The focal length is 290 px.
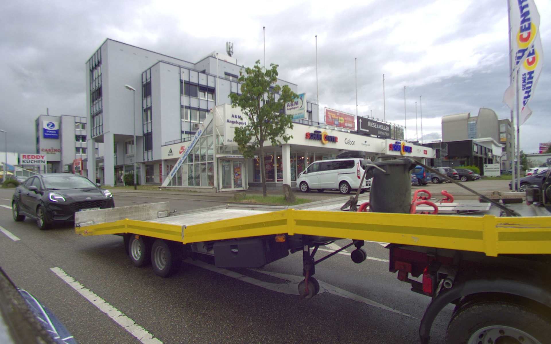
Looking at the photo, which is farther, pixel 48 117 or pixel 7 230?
pixel 48 117

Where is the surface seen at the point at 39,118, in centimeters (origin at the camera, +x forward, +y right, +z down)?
(7036, -5686, -1246)

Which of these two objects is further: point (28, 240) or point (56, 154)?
point (56, 154)

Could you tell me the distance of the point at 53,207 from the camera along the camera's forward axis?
7.52 m

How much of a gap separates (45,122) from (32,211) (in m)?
78.7

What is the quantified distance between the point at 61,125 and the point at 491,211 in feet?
285

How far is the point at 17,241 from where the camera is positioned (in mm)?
6487

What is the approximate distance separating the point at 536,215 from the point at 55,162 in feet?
290

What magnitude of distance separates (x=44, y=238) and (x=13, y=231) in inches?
68.1

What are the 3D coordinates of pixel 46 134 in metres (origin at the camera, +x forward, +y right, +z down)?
(69.48, -54.41, -8.55)

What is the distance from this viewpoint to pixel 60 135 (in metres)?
71.7

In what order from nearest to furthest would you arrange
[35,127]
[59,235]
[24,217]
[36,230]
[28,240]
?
[28,240], [59,235], [36,230], [24,217], [35,127]

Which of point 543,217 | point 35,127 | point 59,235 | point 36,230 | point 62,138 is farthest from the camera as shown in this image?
point 35,127

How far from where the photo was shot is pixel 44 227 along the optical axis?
7602 millimetres

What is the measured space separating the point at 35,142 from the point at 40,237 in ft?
294

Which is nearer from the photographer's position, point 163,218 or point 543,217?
point 543,217

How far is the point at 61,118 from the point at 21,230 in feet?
254

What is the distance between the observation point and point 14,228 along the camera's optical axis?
797 centimetres

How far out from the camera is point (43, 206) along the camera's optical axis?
7.52 meters

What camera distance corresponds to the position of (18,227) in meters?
8.19

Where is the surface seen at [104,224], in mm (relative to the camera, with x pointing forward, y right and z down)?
(6348, -3694, 1156)

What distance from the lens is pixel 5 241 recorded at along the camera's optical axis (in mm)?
6451

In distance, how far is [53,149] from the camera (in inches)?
2783
